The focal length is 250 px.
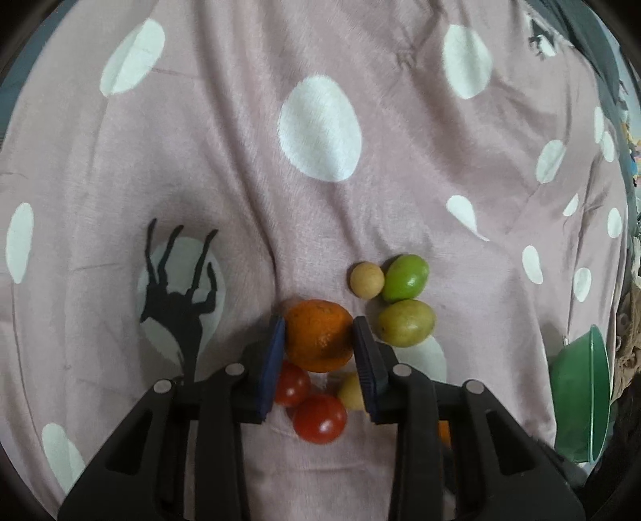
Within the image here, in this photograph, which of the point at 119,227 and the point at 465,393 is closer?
the point at 465,393

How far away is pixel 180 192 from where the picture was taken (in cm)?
11.5

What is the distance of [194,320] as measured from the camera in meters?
0.106

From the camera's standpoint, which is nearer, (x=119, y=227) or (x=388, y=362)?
(x=388, y=362)

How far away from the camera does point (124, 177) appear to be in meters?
0.109

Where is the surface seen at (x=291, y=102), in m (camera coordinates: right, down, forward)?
(-0.018, -0.101, 0.131)

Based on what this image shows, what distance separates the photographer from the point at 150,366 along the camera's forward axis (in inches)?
4.30

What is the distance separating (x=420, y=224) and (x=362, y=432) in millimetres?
162

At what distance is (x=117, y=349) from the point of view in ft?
0.345

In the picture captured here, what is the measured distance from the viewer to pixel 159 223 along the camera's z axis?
115 mm

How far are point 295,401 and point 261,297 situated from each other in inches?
2.41

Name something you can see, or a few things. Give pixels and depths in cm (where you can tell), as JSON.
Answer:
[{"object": "green bowl", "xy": [593, 394]}, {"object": "pink dotted cloth", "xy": [280, 200], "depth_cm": 14.4}]

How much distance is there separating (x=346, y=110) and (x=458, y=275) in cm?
17.3

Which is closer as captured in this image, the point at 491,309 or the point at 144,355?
the point at 144,355

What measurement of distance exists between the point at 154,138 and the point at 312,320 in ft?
0.463

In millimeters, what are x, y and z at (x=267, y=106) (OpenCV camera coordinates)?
(-33, -98, 128)

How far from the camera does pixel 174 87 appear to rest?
107 mm

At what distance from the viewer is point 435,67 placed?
0.137 m
